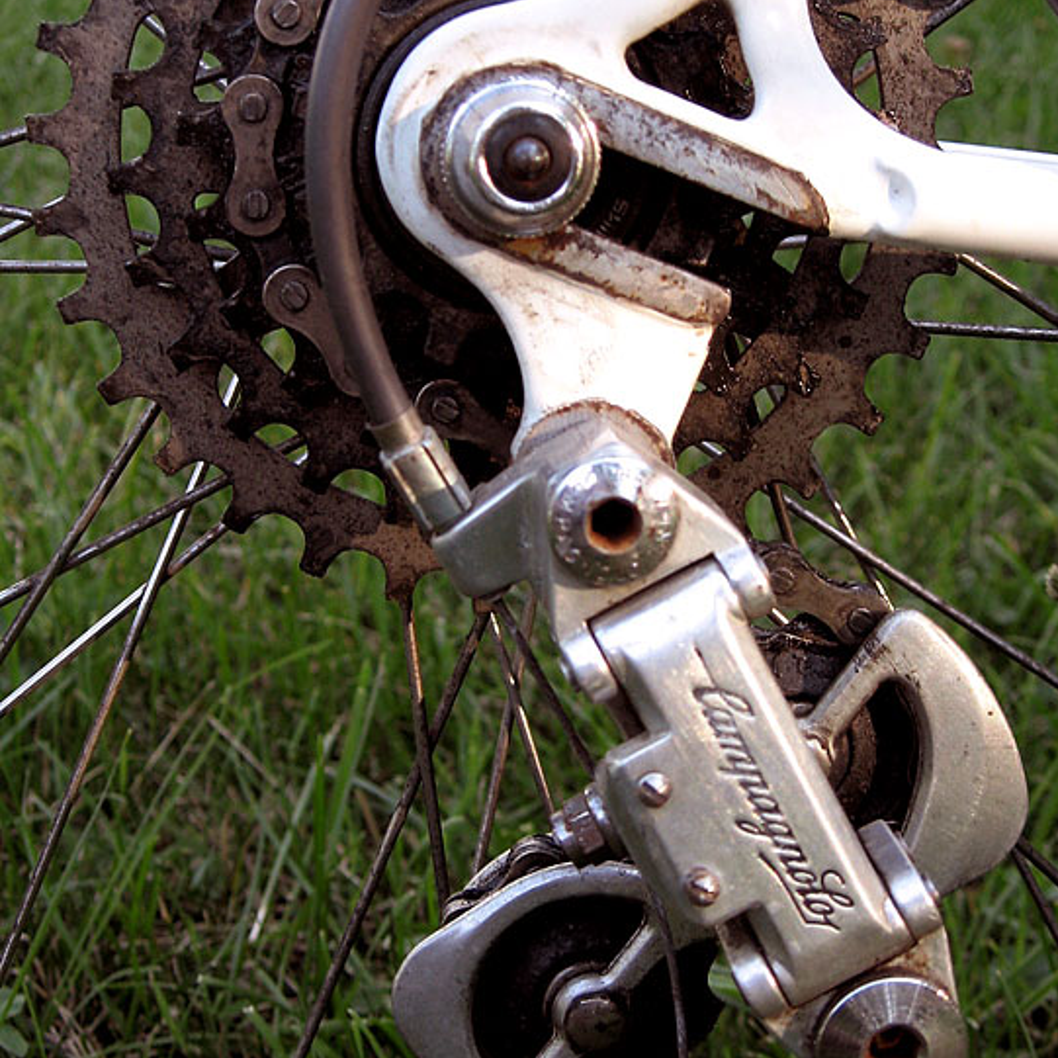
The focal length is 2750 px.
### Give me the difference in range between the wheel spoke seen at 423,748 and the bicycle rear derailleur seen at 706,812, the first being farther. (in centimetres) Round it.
Approx. 8 cm.

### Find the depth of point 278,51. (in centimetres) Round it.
Approx. 35 cm.

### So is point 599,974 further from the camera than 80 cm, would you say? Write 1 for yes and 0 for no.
0

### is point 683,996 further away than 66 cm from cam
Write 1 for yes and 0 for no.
0

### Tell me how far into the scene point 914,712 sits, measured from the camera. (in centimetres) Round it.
Approx. 35 cm.

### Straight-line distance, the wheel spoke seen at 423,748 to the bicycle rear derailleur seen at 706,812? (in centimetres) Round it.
Approx. 9 cm.

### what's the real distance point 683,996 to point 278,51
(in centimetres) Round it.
Approx. 13 cm.

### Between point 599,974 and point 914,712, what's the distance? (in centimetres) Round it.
Approx. 5 cm.

